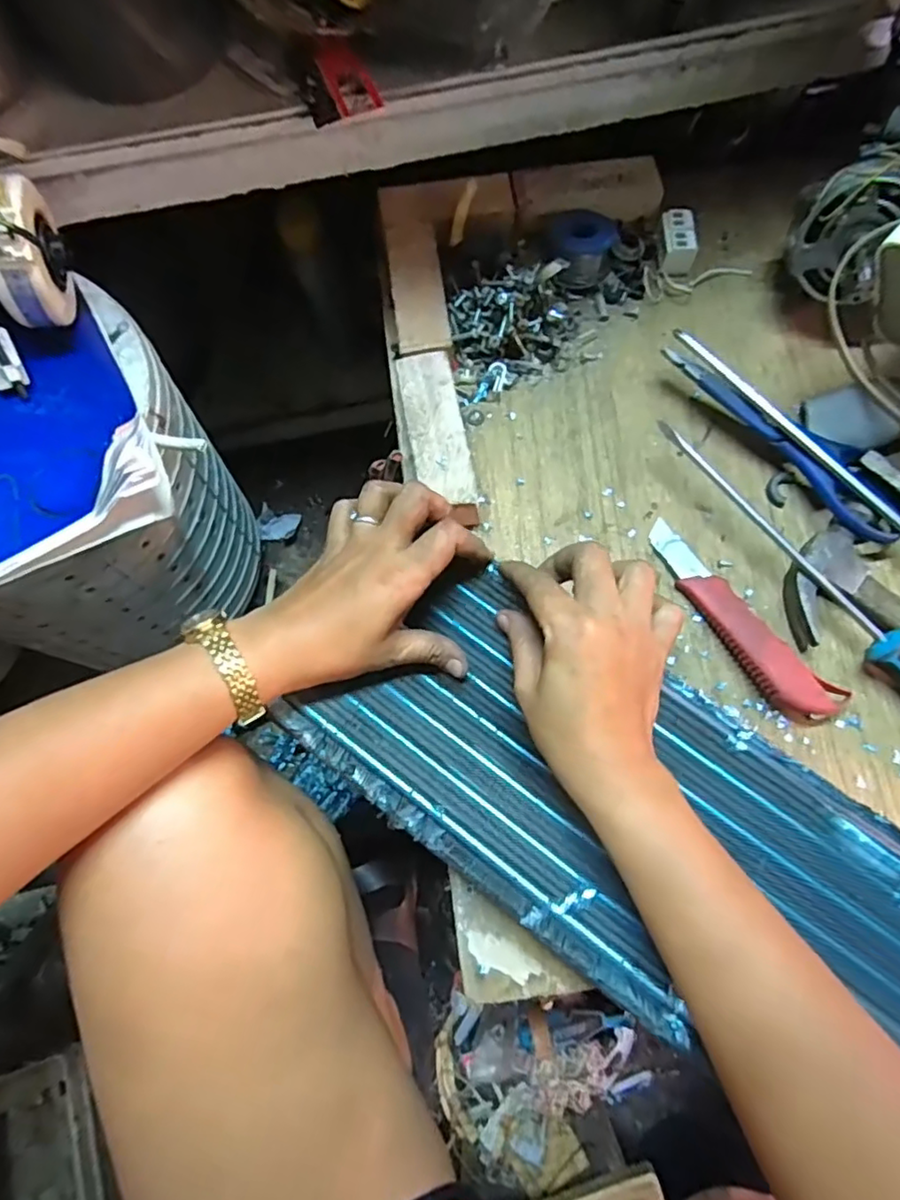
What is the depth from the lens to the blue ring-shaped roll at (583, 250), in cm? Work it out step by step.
Edges: (582, 210), (582, 289)
True size across the line of sight ≈ 6.4 cm
Apparent size = 289 - 210 = 79 px
Focal length ≈ 610 px
Depth = focal length · true size / apparent size = 610 · 6.4 / 79 = 49.4 cm
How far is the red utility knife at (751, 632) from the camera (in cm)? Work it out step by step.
Edges: (648, 537), (838, 714)
True size across the line of sight ≈ 17.0 cm
Apparent size = √((838 - 648)² + (714 - 537)²) = 260 px
Depth = focal length · true size / apparent size = 610 · 17.0 / 260 = 39.9 cm
